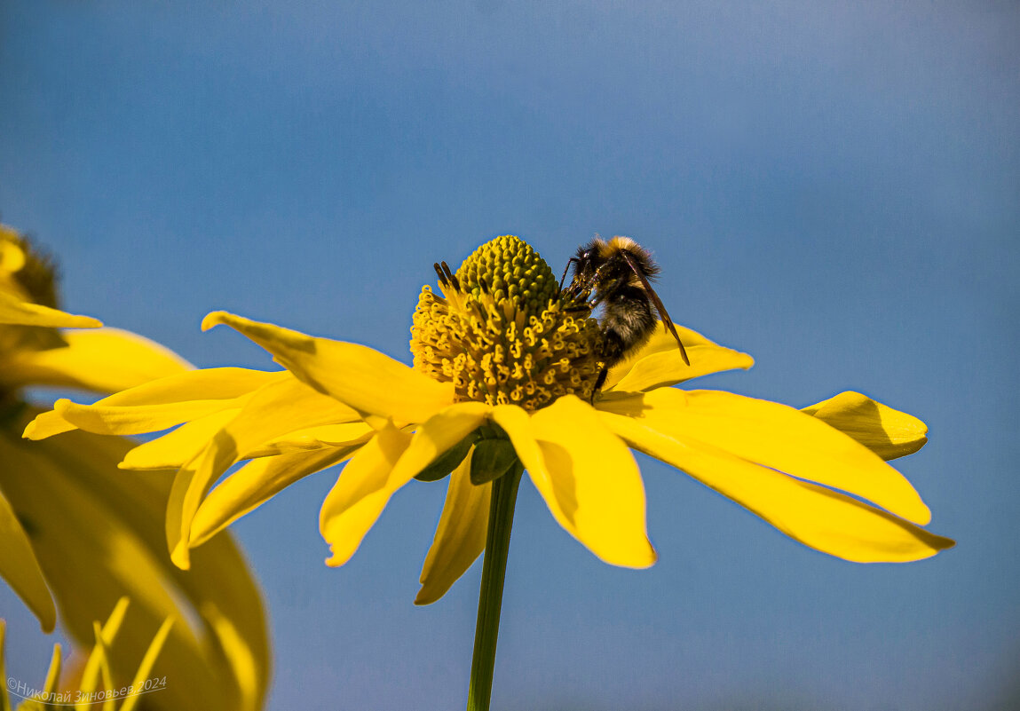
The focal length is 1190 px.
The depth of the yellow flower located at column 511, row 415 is 113 mm.
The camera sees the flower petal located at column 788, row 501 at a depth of 105 mm.
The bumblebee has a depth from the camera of 142 mm.
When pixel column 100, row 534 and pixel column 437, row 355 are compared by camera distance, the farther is pixel column 100, row 534.
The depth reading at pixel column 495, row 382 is 130 mm.
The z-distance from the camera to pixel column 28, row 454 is 174 mm.
